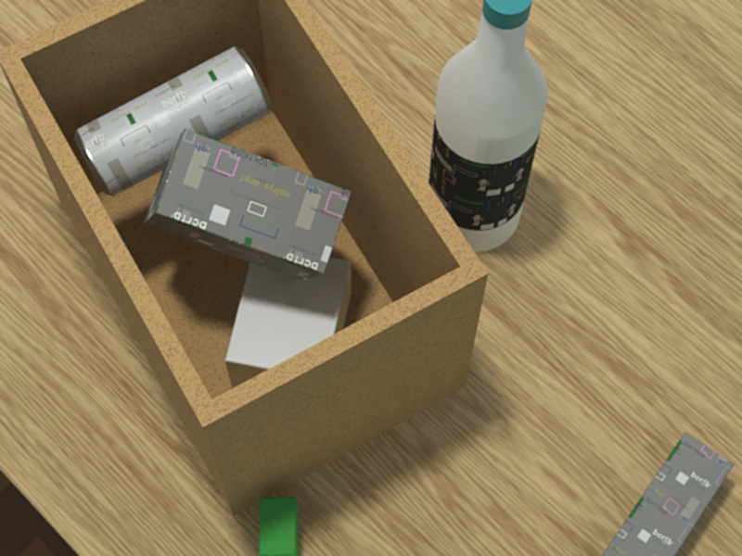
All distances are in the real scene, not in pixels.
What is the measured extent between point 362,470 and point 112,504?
0.186 meters

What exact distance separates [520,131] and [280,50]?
0.200 metres

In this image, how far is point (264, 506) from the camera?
39.81 inches

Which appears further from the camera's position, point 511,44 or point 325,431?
point 325,431

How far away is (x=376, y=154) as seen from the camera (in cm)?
94.5

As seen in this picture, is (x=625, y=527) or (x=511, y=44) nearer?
(x=511, y=44)

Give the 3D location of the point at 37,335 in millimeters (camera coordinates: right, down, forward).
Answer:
(-258, 45, 1105)

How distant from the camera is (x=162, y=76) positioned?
1.056 metres

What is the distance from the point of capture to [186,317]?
3.638ft

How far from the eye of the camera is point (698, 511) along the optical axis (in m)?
1.017

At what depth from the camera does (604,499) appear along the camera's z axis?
1.057 meters

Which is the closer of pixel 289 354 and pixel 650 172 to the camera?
pixel 289 354

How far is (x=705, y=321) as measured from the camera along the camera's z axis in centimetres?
111.3

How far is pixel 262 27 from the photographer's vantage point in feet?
3.505

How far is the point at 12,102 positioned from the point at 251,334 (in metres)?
0.319

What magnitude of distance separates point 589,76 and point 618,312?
21.4cm

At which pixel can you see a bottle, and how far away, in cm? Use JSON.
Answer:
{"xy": [488, 126], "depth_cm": 95.8}

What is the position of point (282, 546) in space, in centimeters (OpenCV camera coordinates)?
(-6.2, 18.8, 100.0)

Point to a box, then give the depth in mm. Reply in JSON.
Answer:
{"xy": [248, 207], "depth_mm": 969}
